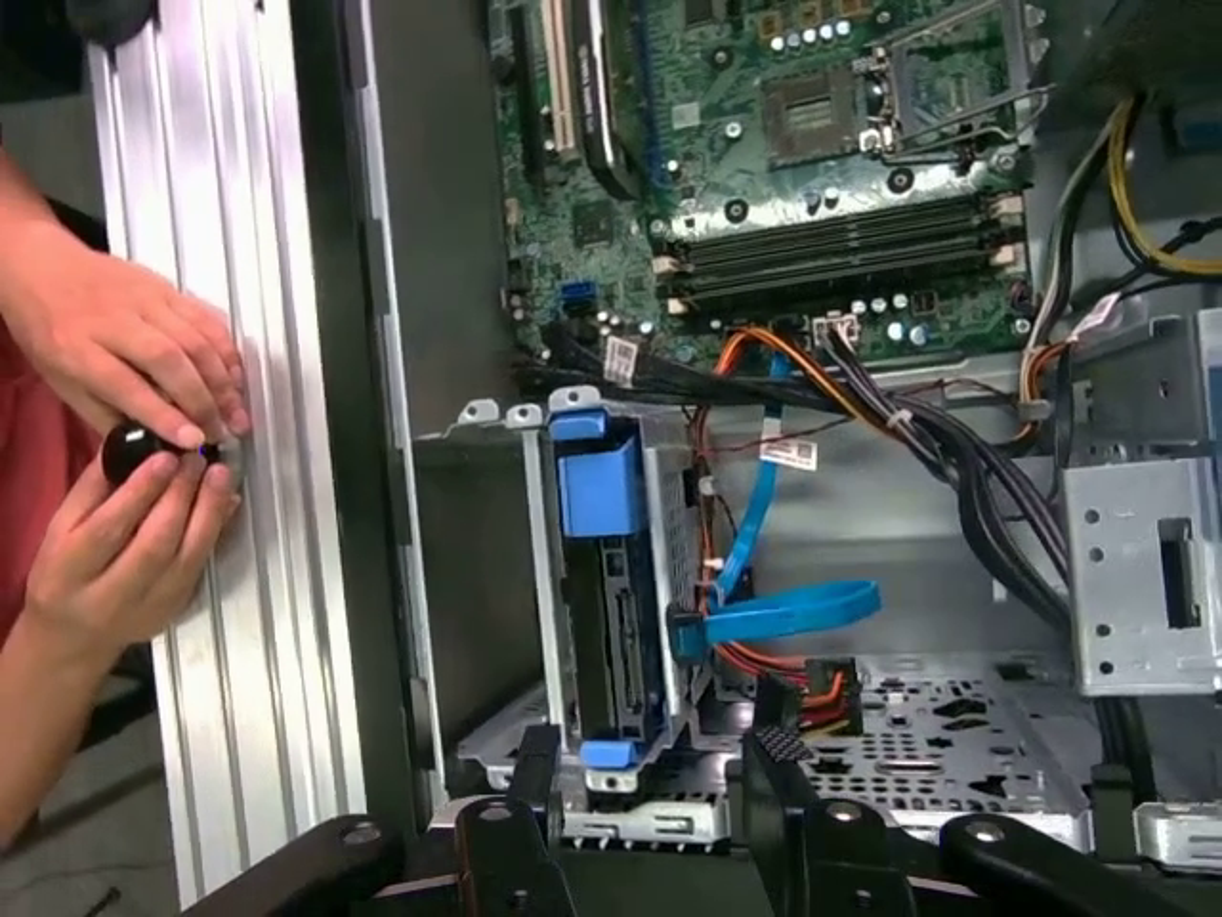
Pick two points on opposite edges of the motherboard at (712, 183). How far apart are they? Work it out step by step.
Physical size ≈ 25.1 cm
Edges: (503, 183), (1026, 183)
Size in pixels = 1026 - 503 = 523 px
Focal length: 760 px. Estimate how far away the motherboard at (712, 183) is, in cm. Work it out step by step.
Distance = focal length * physical size / size in pixels = 760 * 25.1 / 523 = 36.5 cm
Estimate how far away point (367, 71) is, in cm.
25.1
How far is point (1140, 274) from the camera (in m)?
0.322
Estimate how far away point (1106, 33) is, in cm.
25.5
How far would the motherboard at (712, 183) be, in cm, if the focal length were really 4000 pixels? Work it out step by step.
Distance = focal length * physical size / size in pixels = 4000 * 25.1 / 523 = 192.0 cm
